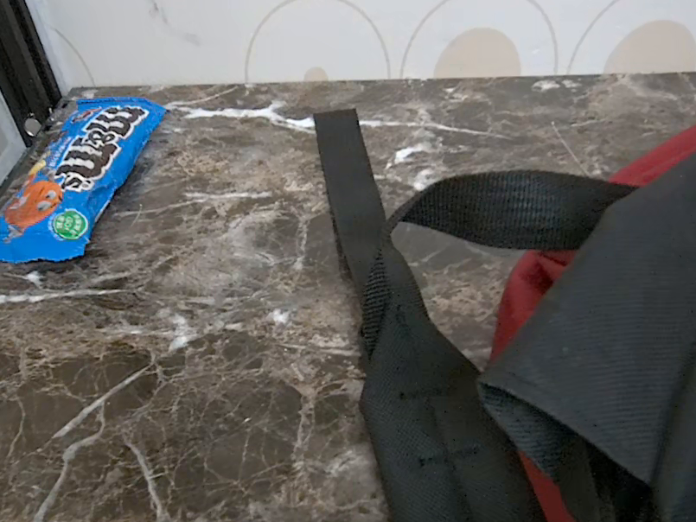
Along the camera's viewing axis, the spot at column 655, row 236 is 16.8 cm out.
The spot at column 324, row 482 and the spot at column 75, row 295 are 15.3 cm apart.
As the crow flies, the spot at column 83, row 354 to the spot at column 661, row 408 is 21.3 cm.
